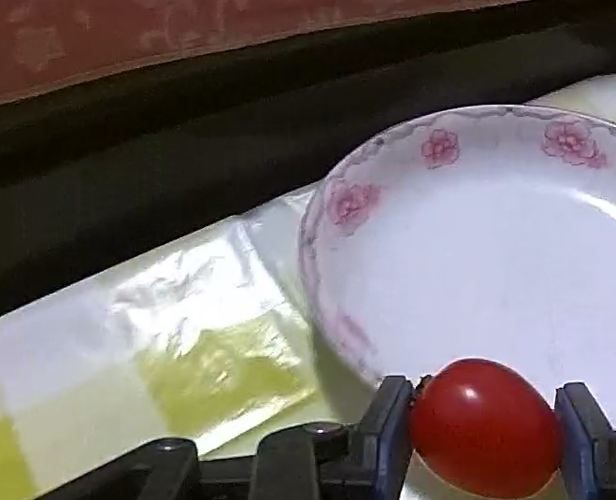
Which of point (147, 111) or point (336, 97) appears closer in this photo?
point (147, 111)

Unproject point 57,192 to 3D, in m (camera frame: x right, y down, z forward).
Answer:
(-0.112, -0.024, 0.293)

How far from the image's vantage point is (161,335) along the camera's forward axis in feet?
0.921

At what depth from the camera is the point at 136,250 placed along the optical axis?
1.065 feet

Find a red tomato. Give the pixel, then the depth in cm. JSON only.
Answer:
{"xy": [484, 440], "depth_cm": 13.3}

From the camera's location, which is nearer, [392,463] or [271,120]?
[392,463]

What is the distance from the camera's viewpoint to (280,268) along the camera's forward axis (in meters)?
0.301

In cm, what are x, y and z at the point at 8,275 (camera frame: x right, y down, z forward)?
(-13.9, 1.2, 30.0)

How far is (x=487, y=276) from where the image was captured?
284 millimetres

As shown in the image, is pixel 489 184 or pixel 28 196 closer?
pixel 28 196

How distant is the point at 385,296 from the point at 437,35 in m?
0.146

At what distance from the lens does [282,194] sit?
332mm

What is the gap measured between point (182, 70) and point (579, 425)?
0.240 meters

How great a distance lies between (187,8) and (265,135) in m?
0.072

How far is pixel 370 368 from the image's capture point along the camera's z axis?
226mm

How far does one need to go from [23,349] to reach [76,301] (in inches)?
1.26

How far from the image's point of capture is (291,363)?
26.9 centimetres

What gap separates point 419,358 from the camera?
0.835 ft
